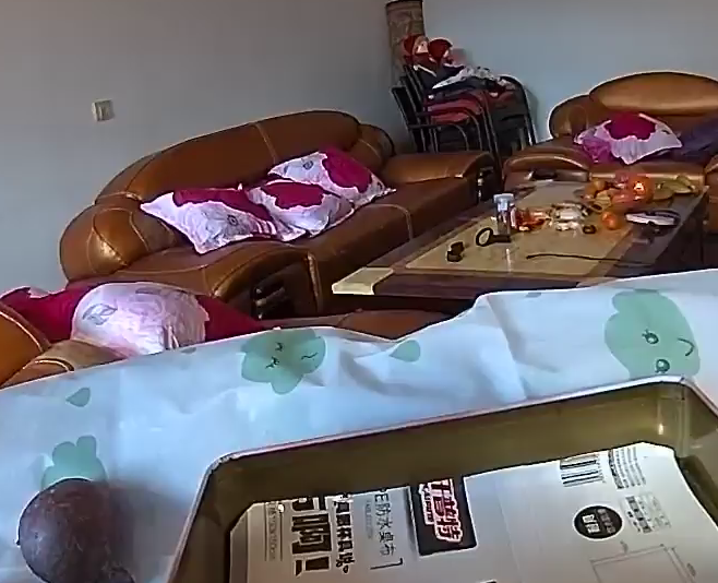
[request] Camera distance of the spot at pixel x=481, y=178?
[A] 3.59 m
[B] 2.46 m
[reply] A
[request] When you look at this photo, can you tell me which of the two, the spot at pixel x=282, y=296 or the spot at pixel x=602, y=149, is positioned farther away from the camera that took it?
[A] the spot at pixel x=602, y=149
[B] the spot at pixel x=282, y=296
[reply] A
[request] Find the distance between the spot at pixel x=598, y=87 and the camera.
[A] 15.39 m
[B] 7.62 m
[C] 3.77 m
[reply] C
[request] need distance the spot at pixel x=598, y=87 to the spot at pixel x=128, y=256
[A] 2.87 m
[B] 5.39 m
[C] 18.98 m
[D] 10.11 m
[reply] A
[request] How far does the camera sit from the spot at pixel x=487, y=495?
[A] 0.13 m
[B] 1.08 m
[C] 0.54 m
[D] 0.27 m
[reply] D
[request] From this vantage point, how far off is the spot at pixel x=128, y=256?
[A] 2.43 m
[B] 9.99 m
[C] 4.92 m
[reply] A
